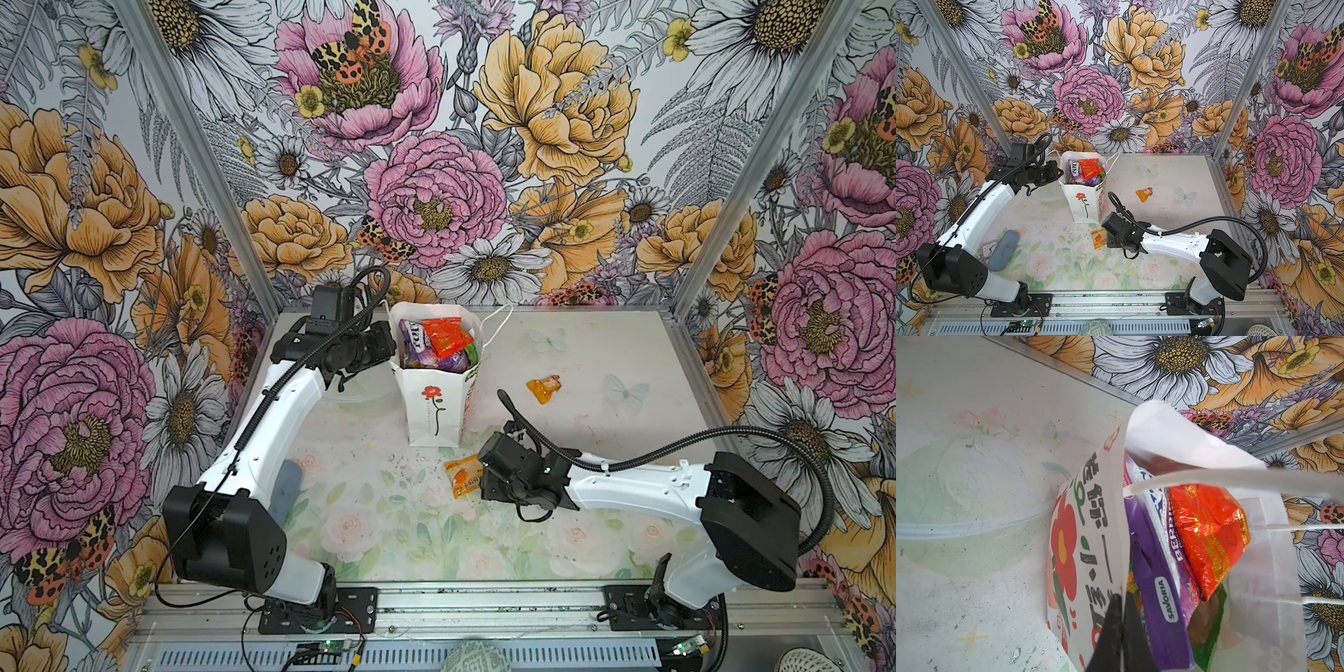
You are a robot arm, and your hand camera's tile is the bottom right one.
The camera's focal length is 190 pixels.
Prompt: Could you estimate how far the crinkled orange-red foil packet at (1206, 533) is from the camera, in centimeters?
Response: Around 15.4cm.

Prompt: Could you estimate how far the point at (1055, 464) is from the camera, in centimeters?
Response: Around 34.2cm.

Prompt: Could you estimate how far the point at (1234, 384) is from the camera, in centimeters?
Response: Around 45.2cm.

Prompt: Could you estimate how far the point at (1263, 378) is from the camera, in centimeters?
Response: Around 43.4cm.

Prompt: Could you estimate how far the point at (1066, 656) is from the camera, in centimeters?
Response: Around 30.5cm.

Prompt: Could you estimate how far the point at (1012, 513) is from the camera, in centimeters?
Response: Around 29.7cm.

